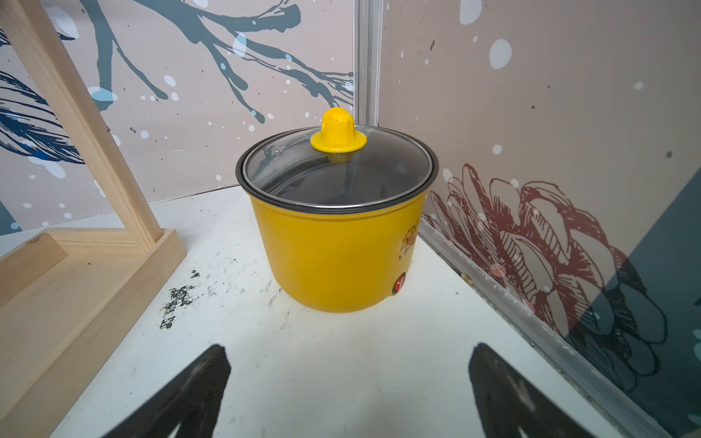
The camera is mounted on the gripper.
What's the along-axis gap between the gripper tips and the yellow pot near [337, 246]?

8.6 centimeters

